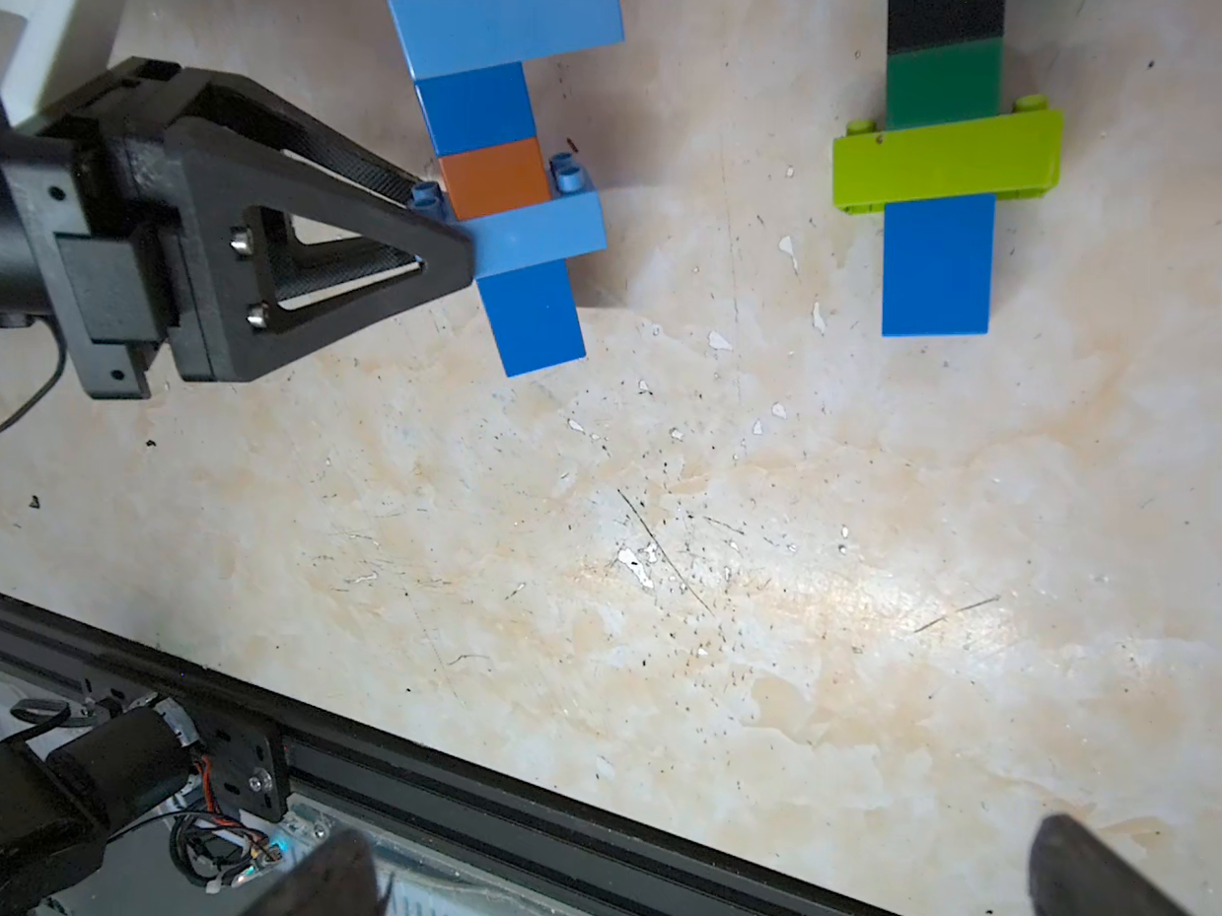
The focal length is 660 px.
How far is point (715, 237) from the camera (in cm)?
25.9
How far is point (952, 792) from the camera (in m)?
0.278
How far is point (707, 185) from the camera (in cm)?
25.5
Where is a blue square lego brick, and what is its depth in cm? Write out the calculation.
Position in the image: (935, 288)
Edge pixels: (883, 264), (991, 265)
Span in the image = √((991 - 883)² + (265 - 264)²) = 108 px
True span ≈ 3.1 cm
Depth = focal length × true span / span in the image = 660 × 3.1 / 108 = 18.9 cm
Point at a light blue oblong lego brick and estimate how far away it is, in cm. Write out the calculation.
Position in the image: (508, 21)
Edge pixels: (399, 38), (619, 2)
Span in the image = √((619 - 399)² + (38 - 2)²) = 223 px
True span ≈ 6.5 cm
Depth = focal length × true span / span in the image = 660 × 6.5 / 223 = 19.2 cm
